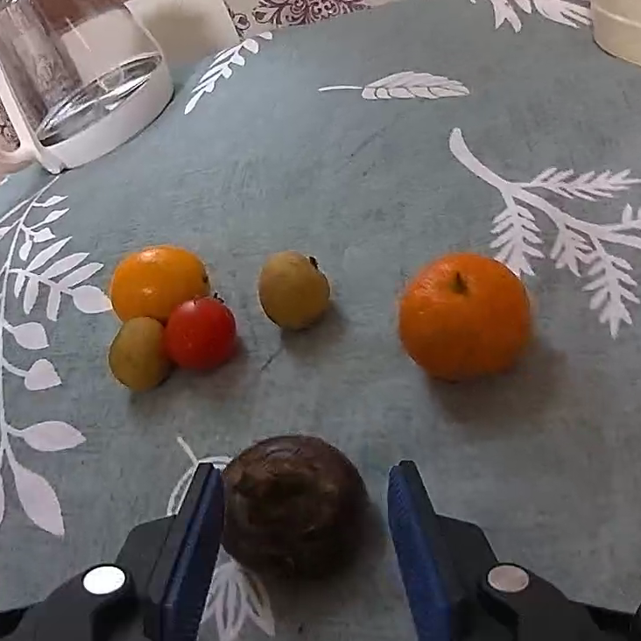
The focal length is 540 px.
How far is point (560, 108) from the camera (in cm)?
23.7
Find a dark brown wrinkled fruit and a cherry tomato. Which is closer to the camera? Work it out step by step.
Dark brown wrinkled fruit: pixel (293, 495), depth ~ 12.3 cm
Cherry tomato: pixel (201, 333), depth ~ 19.3 cm
Depths: 12.3 < 19.3
Closer: dark brown wrinkled fruit
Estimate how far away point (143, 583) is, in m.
0.079
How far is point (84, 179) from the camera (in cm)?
38.9
